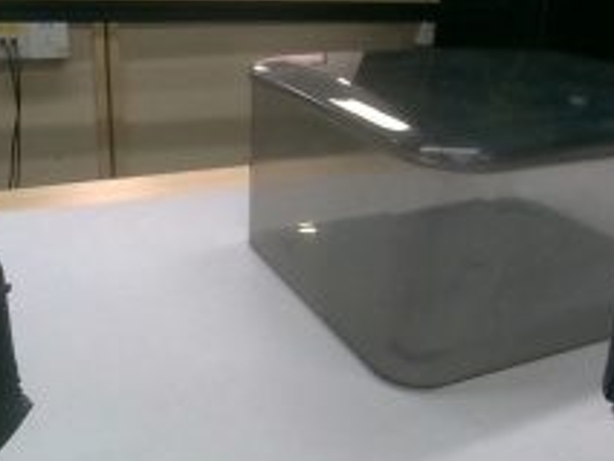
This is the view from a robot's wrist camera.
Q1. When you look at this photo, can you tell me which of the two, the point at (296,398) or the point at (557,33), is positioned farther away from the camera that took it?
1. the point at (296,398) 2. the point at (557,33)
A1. 2

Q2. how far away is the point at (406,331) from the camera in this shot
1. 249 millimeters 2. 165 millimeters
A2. 1

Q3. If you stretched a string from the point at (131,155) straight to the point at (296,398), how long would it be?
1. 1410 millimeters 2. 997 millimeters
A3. 1

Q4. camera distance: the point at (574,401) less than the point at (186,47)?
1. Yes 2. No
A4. 1

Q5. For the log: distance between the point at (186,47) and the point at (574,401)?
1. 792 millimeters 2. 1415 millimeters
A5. 2

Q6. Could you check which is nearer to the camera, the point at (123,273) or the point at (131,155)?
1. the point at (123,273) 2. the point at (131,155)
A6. 1

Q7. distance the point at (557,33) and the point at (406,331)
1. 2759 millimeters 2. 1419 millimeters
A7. 2

